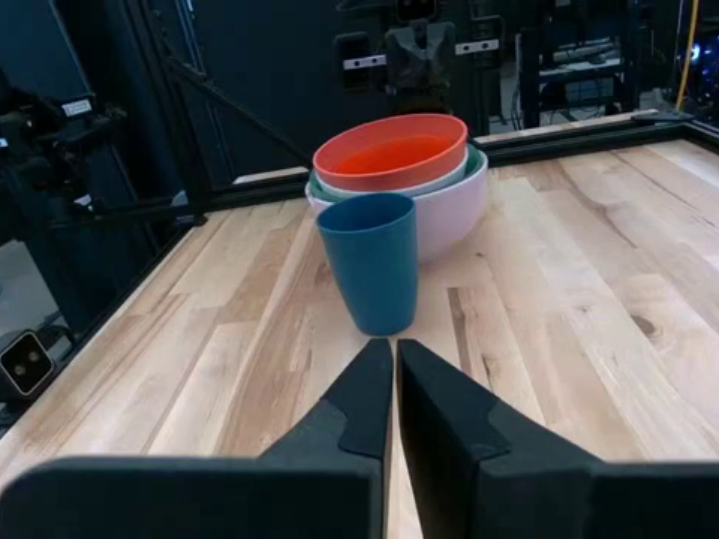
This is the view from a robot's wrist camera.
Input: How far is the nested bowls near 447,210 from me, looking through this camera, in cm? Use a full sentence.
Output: The image puts the nested bowls near 447,210 at a depth of 43.3 cm.
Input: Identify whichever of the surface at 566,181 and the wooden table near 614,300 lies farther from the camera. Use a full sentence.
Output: Seen from the camera, of the surface at 566,181 and the wooden table near 614,300 the further one is the surface at 566,181.
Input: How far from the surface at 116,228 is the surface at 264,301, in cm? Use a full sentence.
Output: The estimated distance from the surface at 116,228 to the surface at 264,301 is 46.8 cm.
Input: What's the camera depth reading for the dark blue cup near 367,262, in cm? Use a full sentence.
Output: The dark blue cup near 367,262 appears at a camera distance of 35.9 cm.
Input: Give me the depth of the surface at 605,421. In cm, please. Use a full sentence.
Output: The camera is separated from the surface at 605,421 by 29.1 cm.
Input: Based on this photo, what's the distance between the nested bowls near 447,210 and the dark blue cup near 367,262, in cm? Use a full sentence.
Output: Measured in 3D, the distance from the nested bowls near 447,210 to the dark blue cup near 367,262 is 11.3 cm.
